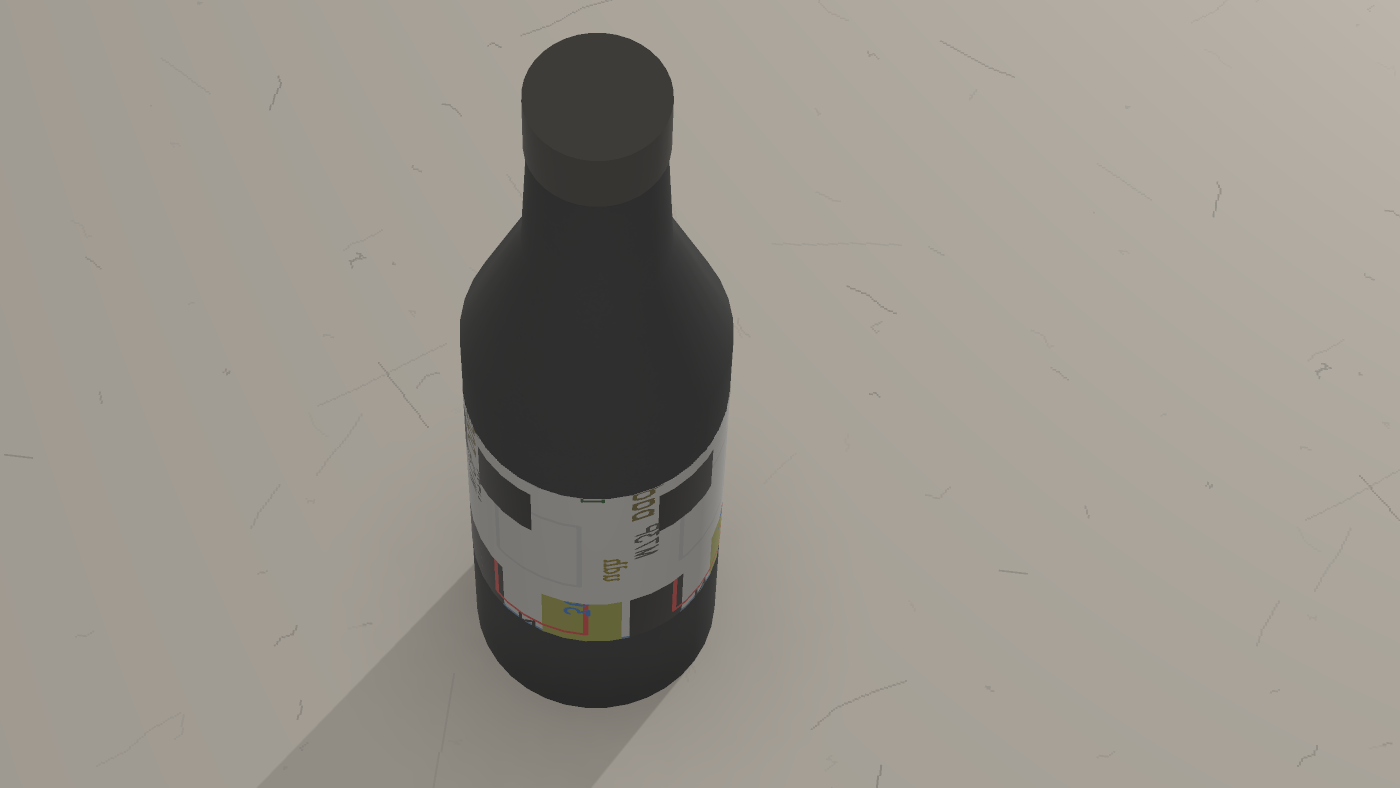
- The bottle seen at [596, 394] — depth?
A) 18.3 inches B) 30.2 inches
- B
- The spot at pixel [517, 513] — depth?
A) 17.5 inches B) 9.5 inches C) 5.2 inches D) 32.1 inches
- D
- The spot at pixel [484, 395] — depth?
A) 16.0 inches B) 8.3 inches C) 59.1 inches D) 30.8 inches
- D
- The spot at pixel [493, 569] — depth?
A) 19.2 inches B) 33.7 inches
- B
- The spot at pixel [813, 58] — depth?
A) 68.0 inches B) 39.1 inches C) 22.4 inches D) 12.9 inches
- B
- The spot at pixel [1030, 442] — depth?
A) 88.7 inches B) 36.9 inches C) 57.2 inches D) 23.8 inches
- B
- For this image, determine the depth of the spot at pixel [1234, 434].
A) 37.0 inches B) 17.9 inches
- A
